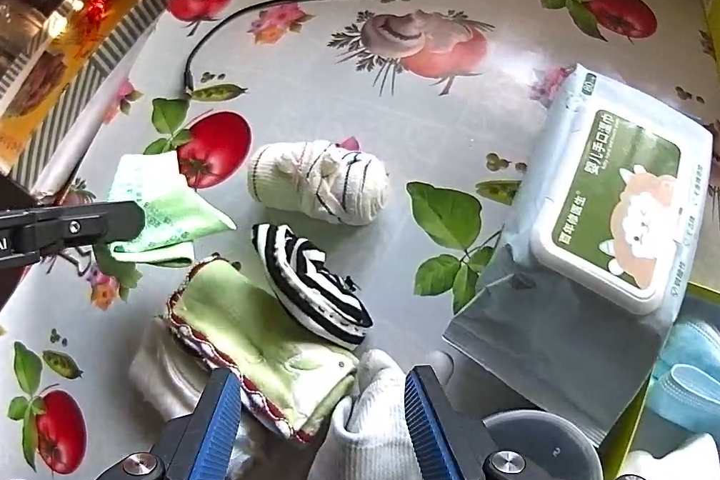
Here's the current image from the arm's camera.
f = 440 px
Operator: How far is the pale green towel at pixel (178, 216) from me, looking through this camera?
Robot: About 0.208 m
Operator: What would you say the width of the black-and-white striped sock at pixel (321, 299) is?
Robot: About 0.029 m
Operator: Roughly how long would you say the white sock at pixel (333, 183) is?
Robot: About 0.081 m
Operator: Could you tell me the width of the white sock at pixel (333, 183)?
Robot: About 0.043 m
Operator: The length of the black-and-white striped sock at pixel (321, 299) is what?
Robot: About 0.079 m
